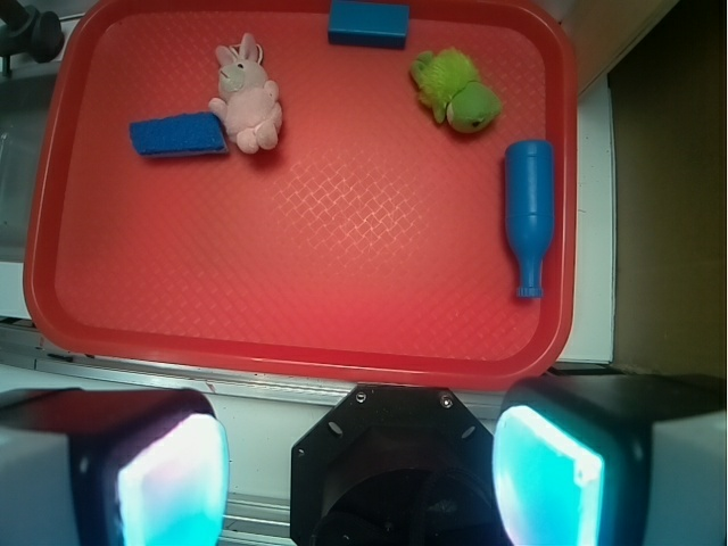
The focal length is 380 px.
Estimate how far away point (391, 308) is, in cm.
27.8
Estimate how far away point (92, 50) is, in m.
0.299
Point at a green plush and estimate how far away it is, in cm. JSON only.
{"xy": [455, 98], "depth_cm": 26.4}
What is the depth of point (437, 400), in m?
0.247
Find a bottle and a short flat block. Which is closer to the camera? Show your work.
Bottle: pixel (528, 211), depth ≈ 25.2 cm
Short flat block: pixel (367, 24), depth ≈ 28.2 cm
Depths: 25.2 < 28.2
Closer: bottle
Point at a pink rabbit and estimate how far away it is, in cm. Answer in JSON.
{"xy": [247, 98], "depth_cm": 26.5}
